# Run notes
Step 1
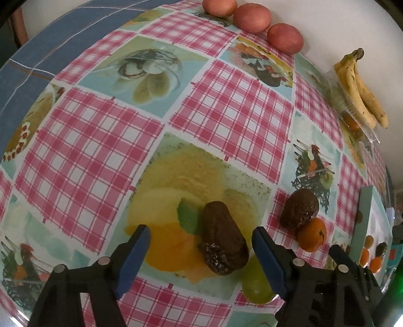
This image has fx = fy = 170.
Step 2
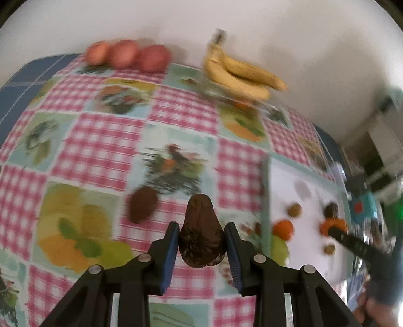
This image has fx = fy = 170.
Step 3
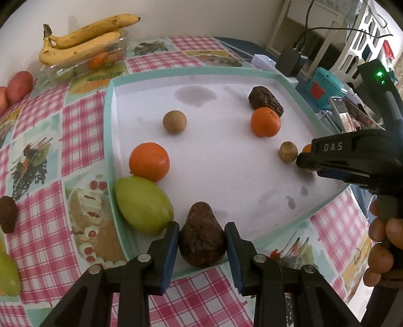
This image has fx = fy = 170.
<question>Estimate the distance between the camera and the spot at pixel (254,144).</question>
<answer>Around 19.5 cm.</answer>
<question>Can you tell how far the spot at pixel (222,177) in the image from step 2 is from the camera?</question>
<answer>About 25.0 cm.</answer>
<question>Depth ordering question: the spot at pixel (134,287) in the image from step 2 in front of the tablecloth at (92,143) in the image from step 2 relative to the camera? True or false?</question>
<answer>true</answer>
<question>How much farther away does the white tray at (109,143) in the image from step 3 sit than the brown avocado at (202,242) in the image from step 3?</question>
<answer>4.3 cm, approximately.</answer>
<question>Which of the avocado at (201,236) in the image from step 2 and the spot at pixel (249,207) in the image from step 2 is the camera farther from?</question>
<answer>The spot at pixel (249,207) in the image from step 2 lies farther out.</answer>
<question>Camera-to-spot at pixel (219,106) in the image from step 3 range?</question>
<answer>Looks like 21.8 cm.</answer>
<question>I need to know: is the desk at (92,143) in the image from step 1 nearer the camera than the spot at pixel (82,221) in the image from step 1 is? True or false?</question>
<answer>false</answer>
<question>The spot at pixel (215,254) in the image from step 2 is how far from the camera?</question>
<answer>That's 9.6 cm.</answer>
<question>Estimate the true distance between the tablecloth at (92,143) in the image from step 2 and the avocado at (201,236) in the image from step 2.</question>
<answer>Estimated: 20.8 cm.</answer>
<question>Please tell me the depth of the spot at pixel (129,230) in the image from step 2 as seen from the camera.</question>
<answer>Somewhere near 17.0 cm.</answer>
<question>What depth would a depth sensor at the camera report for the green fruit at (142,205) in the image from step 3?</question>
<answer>10.6 cm, roughly.</answer>
